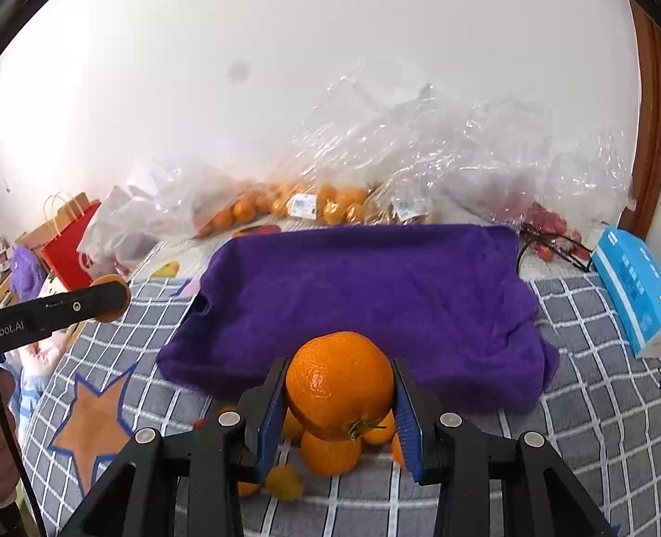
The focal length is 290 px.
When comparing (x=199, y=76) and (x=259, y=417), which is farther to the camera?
(x=199, y=76)

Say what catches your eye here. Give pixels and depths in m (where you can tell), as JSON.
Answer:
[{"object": "blue tissue pack", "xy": [637, 291]}, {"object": "purple towel", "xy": [371, 297], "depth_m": 0.293}, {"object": "grey checked cloth", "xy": [590, 418]}, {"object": "larger orange", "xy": [339, 384], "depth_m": 0.089}, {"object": "yellow fruit", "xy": [283, 483], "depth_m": 0.148}]

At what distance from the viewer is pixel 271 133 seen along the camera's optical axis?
476 mm

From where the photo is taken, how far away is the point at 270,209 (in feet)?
1.590

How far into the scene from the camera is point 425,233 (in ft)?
1.084

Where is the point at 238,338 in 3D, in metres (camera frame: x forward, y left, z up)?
(0.276, 0.094, -0.070)

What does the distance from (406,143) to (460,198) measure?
108 millimetres

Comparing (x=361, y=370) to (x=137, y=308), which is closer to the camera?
(x=361, y=370)

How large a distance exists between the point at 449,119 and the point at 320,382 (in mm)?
400

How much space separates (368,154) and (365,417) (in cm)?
39.0

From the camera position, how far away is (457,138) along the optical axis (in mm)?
309

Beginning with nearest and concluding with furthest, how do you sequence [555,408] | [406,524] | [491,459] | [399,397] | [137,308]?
[491,459]
[399,397]
[406,524]
[555,408]
[137,308]

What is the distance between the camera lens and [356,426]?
3.38 inches

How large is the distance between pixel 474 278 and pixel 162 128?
657mm

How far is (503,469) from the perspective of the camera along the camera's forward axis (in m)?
0.053

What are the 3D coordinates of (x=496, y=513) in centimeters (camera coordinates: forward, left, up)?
(11.3, -11.1, -16.1)

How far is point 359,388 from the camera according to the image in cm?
8.8

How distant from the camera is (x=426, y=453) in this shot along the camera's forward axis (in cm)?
6.1
